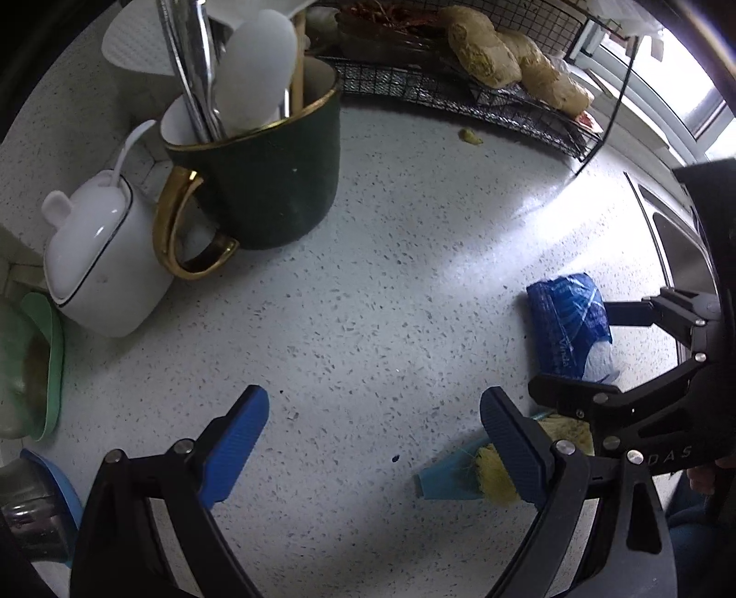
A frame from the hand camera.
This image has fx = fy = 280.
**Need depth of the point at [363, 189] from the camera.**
Roughly 19.8 centimetres.

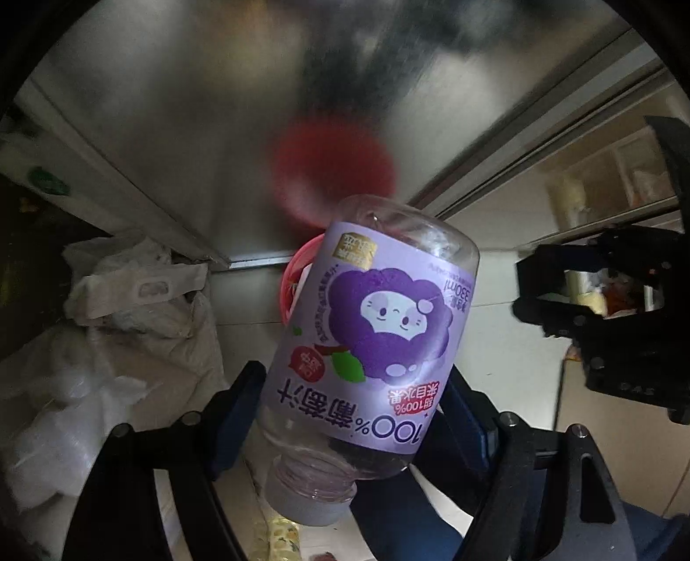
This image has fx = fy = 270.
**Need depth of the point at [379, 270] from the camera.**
Roughly 9.2 centimetres.

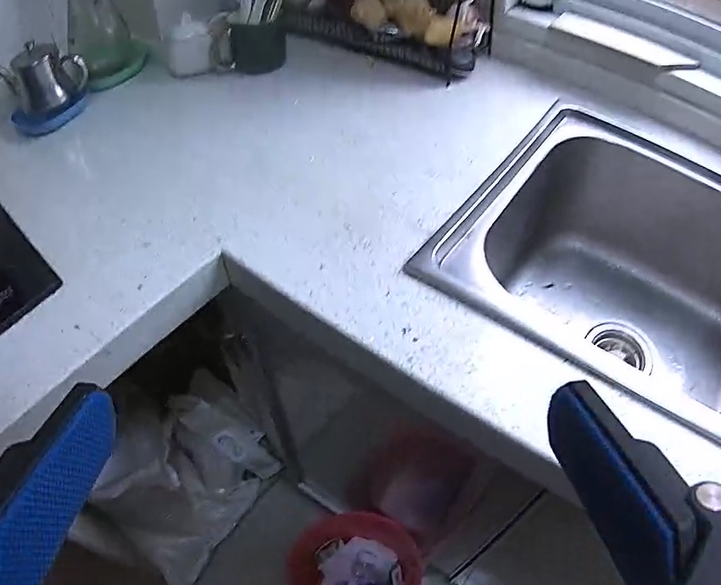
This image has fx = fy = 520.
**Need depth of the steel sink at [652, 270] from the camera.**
Roughly 67.3 centimetres.

